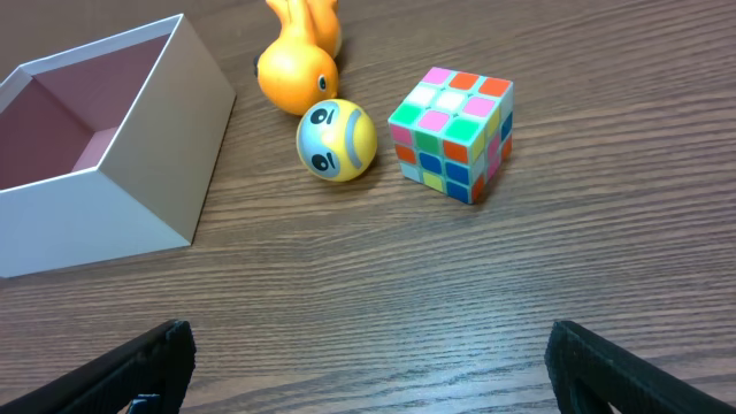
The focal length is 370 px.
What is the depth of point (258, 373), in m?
0.213
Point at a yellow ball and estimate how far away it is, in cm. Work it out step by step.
Location: (336, 132)
Edges: (336, 99), (336, 181)
Size in pixels = 181 - 99 = 82 px
Actual size ≈ 5.5 cm
Distance from the camera = focal length * actual size / size in pixels = 370 * 5.5 / 82 = 24.8 cm
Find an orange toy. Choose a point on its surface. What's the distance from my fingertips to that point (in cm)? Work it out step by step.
Where the fingertips would meet: pixel (363, 342), depth ≈ 9.5 cm
Orange toy: pixel (294, 64), depth ≈ 30.2 cm
Ahead = object depth - fingertip depth = 30.2 - 9.5 = 20.7 cm
Right of the fingertips ≈ -5.6 cm
Down from the fingertips ≈ -14.9 cm
Straight-line distance = sqrt(ahead^2 + right^2 + down^2) = sqrt(20.7^2 + (-5.6)^2 + (-14.9)^2) = 26.1 cm
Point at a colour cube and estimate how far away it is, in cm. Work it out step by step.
Location: (451, 122)
Edges: (439, 191), (461, 73)
Size in pixels = sqrt((461 - 439)^2 + (191 - 73)^2) = 120 px
Actual size ≈ 7.5 cm
Distance from the camera = focal length * actual size / size in pixels = 370 * 7.5 / 120 = 23.1 cm
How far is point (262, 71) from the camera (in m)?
0.310
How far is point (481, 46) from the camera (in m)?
0.338
